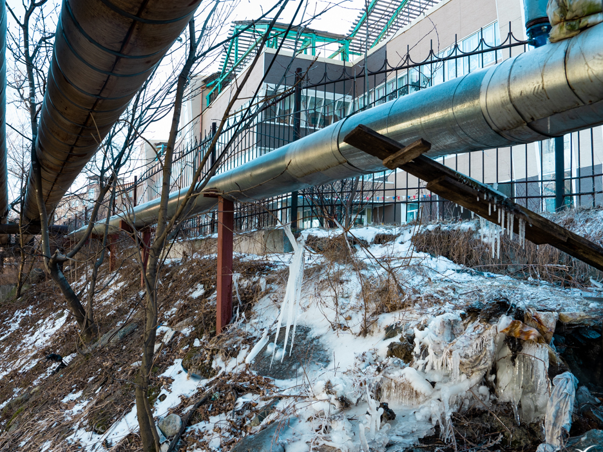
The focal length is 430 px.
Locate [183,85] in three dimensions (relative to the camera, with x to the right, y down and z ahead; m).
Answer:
(-0.93, -1.11, 3.34)

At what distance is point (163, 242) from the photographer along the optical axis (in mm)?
3316

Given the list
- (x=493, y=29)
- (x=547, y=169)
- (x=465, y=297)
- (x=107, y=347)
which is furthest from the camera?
(x=493, y=29)

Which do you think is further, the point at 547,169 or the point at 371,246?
the point at 547,169

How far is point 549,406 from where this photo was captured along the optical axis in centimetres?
259

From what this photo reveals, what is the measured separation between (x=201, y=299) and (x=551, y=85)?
4.53 m

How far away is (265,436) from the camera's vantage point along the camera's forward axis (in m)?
2.88

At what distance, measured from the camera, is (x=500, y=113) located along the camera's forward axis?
7.09ft

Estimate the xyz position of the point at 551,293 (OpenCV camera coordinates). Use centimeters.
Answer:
(207, 57, 377)

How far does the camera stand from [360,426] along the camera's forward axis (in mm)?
2709

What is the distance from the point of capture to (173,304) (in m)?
5.76

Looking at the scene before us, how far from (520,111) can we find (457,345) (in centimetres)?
164

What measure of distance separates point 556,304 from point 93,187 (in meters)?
6.28

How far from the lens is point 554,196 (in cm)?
548

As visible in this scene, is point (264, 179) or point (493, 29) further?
point (493, 29)

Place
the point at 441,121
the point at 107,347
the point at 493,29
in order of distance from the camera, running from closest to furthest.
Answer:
the point at 441,121 → the point at 107,347 → the point at 493,29

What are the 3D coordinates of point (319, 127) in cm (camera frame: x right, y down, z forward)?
(32, -187, 825)

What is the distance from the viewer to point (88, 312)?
5.04 m

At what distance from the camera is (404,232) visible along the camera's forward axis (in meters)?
5.73

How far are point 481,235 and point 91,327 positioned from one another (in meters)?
5.39

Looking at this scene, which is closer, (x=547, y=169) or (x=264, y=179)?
(x=264, y=179)

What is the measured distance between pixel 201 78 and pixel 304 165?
3.06 meters

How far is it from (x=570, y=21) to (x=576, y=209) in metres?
3.86
